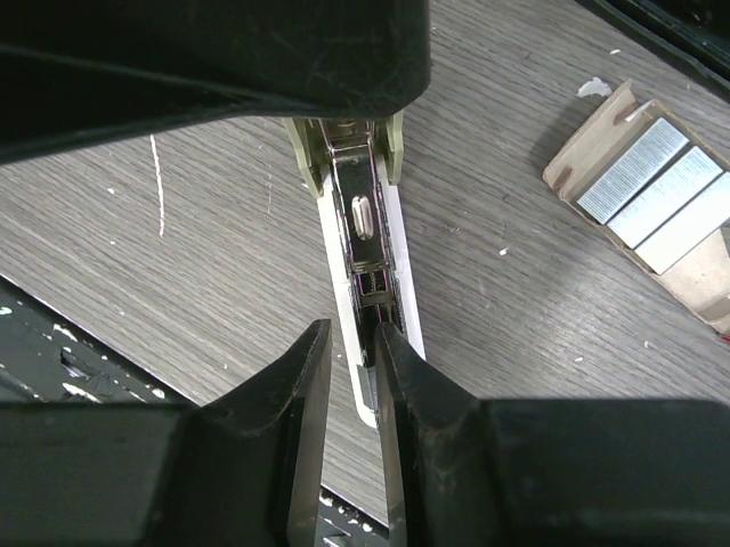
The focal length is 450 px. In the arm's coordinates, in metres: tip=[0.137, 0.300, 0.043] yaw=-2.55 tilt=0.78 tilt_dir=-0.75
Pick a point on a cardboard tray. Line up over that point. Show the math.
Cardboard tray: at (698, 279)
Where the gripper would land: (353, 331)
Offset right in the picture: about 0.116 m
Offset up in the picture: about 0.016 m
Picture right, in the arm's axes = (cos(yaw), sin(yaw)) = (cos(-2.55), sin(-2.55)) = (-0.830, -0.558)
Picture up, in the arm's axes = (-sin(yaw), cos(yaw)) = (0.558, -0.830)
Move = offset right * picture right + offset up * picture up = 0.116 * (-0.830, -0.558) + 0.016 * (0.558, -0.830) = (-0.087, -0.078) m
New position = tip + move = (0.137, 0.300) + (-0.087, -0.078) = (0.050, 0.222) m
Distance to move = sqrt((-0.087)^2 + (-0.078)^2) = 0.117 m
Lined up to begin with (within 0.02 m)? 0.117 >= 0.02, so no
